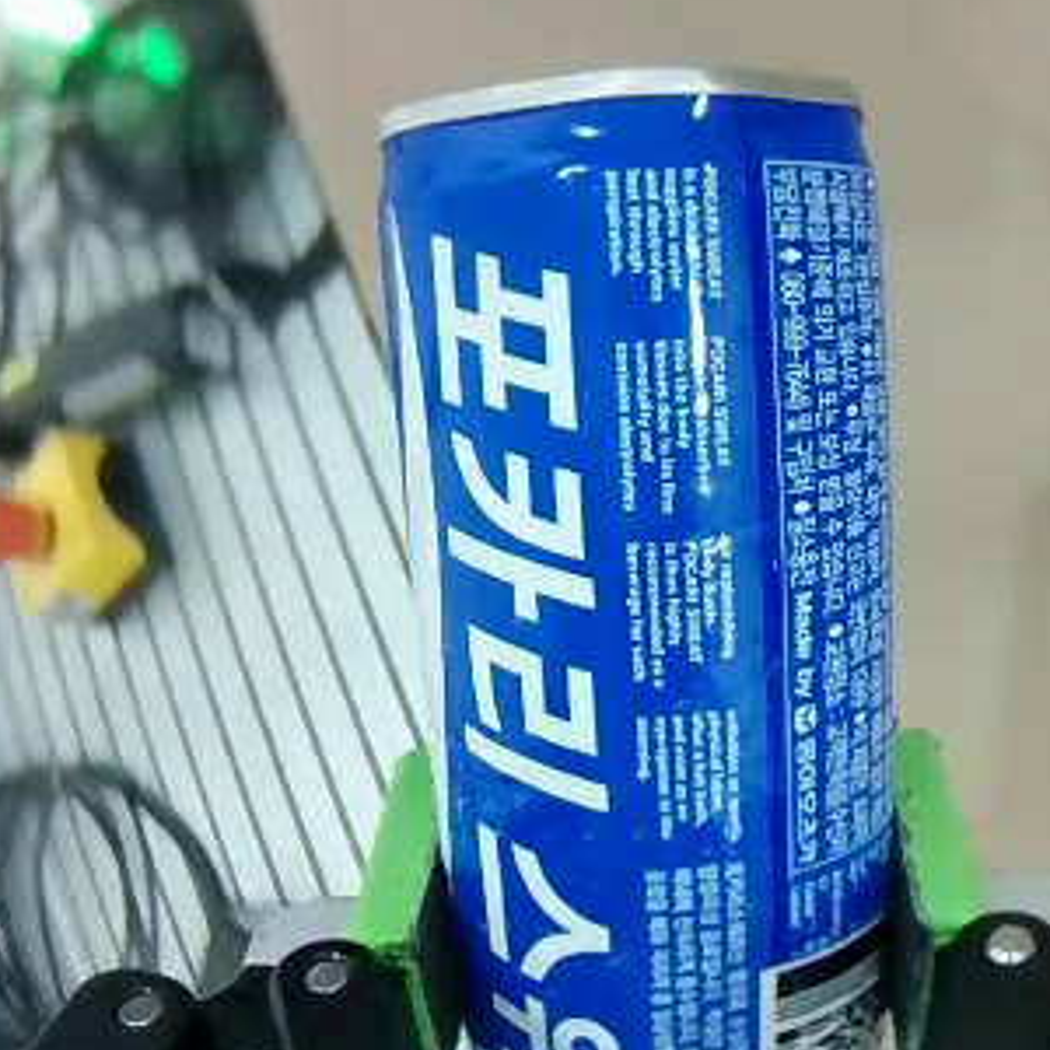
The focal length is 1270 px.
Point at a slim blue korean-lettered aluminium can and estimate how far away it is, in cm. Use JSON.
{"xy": [631, 253], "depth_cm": 9.7}
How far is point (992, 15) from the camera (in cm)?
31.4
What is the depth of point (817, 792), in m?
0.107
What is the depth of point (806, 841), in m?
0.106
